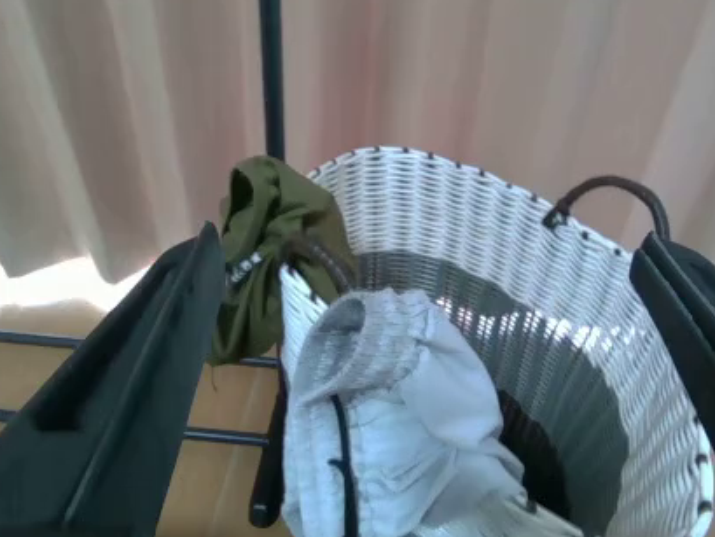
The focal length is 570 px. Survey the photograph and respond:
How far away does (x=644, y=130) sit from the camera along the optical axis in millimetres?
844

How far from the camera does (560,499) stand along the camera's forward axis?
616 mm

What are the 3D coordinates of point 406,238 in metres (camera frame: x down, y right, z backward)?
(-0.037, 0.063, -0.721)

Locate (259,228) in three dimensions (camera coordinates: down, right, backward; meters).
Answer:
(-0.033, -0.080, -0.475)

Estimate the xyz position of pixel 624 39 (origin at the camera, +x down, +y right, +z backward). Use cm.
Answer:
(-33.3, 38.8, -80.0)

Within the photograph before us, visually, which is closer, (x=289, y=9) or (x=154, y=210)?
(x=289, y=9)

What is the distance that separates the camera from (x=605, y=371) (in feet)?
1.801

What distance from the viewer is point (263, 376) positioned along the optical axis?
87.3cm

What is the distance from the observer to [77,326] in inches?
37.95

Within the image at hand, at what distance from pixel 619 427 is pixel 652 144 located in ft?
1.666

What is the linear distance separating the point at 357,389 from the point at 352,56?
0.583m

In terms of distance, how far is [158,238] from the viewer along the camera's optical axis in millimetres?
1017

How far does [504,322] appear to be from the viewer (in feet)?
2.240

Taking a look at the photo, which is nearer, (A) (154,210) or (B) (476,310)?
(B) (476,310)

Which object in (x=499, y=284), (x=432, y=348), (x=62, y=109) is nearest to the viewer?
(x=432, y=348)

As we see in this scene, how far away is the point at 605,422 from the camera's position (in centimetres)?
55.3

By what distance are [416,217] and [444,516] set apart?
40.8 cm

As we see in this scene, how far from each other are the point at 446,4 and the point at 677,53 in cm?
33.2

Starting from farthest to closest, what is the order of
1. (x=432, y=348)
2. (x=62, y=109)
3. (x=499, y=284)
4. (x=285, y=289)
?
(x=62, y=109), (x=499, y=284), (x=285, y=289), (x=432, y=348)

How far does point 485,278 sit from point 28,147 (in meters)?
0.727

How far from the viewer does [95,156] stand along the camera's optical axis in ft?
2.927

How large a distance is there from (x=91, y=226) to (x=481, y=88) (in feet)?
2.225

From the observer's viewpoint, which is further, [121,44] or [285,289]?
[121,44]
